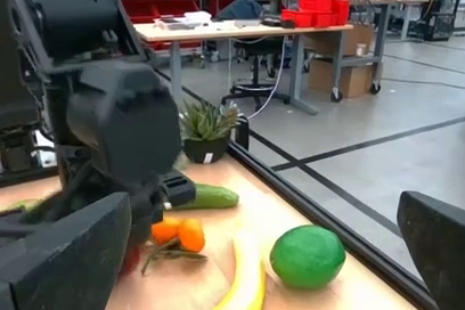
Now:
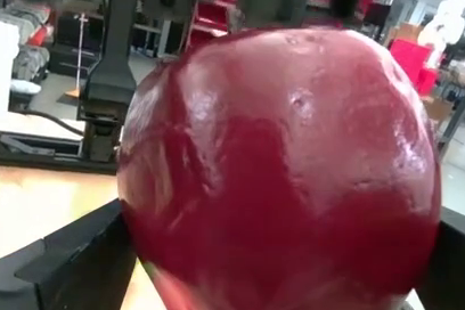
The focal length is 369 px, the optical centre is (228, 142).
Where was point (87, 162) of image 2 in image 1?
[8, 175]
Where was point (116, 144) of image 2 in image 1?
[33, 149]
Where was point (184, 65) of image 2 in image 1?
moved
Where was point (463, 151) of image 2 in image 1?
[399, 64]
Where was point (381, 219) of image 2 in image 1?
moved
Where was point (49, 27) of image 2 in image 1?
out of view
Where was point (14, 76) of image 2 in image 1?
out of view
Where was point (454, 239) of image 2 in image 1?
on the gripper
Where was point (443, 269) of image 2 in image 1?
on the gripper
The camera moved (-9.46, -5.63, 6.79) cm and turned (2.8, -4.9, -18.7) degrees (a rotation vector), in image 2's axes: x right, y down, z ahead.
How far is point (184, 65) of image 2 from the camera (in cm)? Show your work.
Same point in image 1: it moved, so can't triangulate
Estimated depth ≈ 7.5 cm
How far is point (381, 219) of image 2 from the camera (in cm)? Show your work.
Same point in image 1: it moved, so can't triangulate
Estimated depth ≈ 6.8 cm
